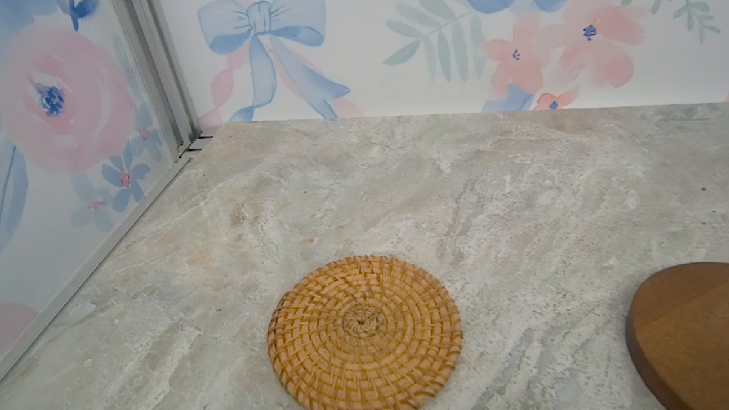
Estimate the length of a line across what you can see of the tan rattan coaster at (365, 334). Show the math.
Physical span: about 10.5 cm
Opposite edges: (281, 382), (450, 297)
Span in the image = sqrt((450 - 281)^2 + (382 - 297)^2) = 189 px
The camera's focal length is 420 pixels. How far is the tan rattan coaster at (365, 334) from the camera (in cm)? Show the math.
Depth = focal length * physical span / span in the image = 420 * 10.5 / 189 = 23.3 cm
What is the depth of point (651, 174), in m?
0.319
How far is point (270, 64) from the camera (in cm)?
47.7
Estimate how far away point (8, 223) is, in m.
0.326
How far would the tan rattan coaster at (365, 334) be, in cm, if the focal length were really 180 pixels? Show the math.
Depth = focal length * physical span / span in the image = 180 * 10.5 / 189 = 10.0 cm
